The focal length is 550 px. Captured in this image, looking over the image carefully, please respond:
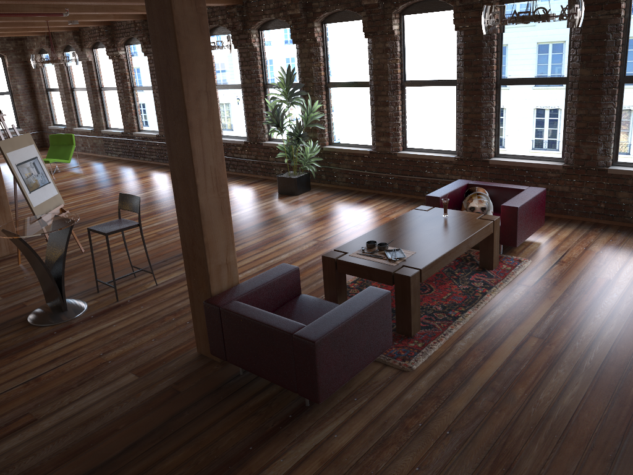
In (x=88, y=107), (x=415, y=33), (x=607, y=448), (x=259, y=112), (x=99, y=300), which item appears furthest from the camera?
(x=88, y=107)

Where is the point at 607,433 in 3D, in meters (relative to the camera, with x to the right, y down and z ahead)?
(1.72, 1.31, 3.24)

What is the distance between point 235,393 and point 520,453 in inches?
74.9

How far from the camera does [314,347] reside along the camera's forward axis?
3331 millimetres

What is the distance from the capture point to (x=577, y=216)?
22.7ft

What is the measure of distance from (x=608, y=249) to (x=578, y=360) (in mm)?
2404

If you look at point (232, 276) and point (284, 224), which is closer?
point (232, 276)

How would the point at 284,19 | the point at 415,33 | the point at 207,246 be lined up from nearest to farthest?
the point at 207,246 → the point at 415,33 → the point at 284,19

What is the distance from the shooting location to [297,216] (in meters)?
7.89

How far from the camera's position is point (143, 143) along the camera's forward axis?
12.9 metres

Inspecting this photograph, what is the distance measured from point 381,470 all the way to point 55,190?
5.48m

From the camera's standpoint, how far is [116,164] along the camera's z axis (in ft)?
42.7

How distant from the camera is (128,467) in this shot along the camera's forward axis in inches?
128

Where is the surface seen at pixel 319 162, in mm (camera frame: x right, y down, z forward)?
(59, -849, 9454)

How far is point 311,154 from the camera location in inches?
355

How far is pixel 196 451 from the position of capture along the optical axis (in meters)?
3.34

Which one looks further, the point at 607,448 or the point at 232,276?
the point at 232,276

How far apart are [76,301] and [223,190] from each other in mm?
2410

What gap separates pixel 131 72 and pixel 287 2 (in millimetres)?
5545

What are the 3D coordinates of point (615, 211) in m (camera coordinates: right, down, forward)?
(3.60, -0.01, 6.60)

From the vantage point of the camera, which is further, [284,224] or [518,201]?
[284,224]

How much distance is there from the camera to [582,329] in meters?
4.37

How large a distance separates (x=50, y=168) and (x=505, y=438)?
11.6 meters
